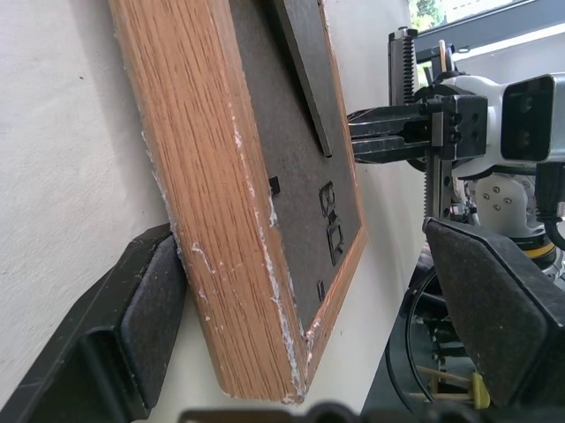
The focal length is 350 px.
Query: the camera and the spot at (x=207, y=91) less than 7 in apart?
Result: Yep
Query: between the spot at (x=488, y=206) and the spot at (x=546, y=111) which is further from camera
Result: spot at (x=488, y=206)
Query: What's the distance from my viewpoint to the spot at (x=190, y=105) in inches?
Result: 3.0
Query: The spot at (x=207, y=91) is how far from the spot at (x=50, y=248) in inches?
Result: 1.9
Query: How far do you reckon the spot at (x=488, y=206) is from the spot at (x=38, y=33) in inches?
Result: 12.1
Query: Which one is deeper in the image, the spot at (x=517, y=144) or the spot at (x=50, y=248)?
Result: spot at (x=517, y=144)
